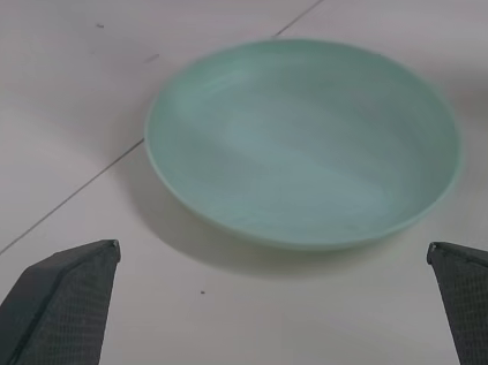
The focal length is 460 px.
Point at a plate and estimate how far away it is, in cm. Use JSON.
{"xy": [303, 141], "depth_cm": 30.4}
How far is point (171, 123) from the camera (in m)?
0.308
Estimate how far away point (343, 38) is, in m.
0.397
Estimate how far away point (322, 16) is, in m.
0.424
